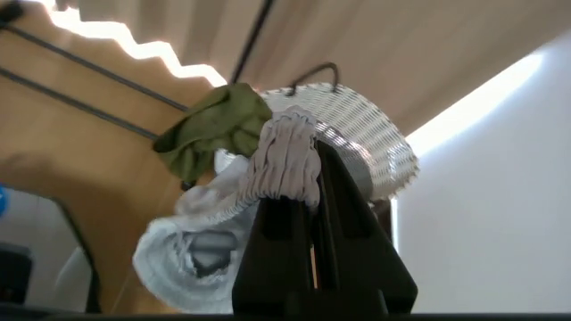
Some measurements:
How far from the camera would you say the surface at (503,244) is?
Estimated at 28.8 inches.
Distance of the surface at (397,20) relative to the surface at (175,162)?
The distance is about 31.3 inches.
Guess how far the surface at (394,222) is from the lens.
Its depth is about 42.8 inches.
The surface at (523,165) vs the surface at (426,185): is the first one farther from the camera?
No
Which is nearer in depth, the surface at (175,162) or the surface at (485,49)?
The surface at (175,162) is closer to the camera.
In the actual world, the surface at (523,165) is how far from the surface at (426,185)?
About 11.9 inches apart.
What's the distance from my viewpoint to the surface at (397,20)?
35.8 inches, roughly.
